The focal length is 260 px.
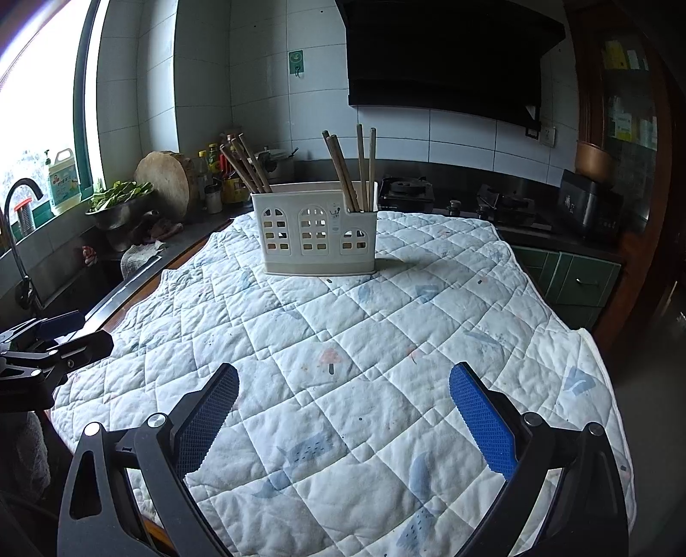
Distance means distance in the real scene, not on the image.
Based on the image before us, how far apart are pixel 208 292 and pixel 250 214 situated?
43.3 cm

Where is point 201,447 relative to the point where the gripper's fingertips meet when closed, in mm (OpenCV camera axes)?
(-50, 17, -59)

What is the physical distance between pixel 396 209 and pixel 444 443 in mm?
739

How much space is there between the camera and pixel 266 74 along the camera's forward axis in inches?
36.31

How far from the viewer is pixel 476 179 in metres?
1.04

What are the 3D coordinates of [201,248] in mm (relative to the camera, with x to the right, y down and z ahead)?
(-355, -110, 596)

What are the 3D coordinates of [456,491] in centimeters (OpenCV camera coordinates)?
(9.2, 16.1, 15.2)

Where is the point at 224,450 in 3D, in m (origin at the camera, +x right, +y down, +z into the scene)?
(-0.105, 0.142, 0.190)

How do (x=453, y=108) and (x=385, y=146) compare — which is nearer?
(x=453, y=108)

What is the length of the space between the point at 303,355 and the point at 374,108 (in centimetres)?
114.1

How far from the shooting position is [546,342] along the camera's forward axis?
0.27 meters

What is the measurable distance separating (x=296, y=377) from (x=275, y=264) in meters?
0.23

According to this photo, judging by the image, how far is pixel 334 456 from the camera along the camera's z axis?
0.628ft

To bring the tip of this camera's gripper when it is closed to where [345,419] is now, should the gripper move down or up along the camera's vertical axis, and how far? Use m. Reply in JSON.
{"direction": "down", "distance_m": 0.080}

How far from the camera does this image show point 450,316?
1.111ft

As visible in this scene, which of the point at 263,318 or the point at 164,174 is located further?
the point at 164,174

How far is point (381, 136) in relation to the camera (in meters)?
1.05

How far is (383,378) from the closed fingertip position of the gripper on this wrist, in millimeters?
148

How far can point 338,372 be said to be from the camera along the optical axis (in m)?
0.27

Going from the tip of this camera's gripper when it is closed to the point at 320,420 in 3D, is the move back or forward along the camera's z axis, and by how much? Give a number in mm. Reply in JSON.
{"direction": "forward", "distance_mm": 91}

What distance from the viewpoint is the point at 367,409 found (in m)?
0.23

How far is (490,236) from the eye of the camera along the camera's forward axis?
56.1cm

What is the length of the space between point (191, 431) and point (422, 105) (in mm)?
1224

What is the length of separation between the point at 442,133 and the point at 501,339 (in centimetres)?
106.5

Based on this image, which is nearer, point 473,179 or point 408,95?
point 408,95

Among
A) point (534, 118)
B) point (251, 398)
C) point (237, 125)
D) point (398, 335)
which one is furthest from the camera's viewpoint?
point (237, 125)

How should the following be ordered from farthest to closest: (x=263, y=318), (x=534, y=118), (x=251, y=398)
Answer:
(x=534, y=118), (x=263, y=318), (x=251, y=398)
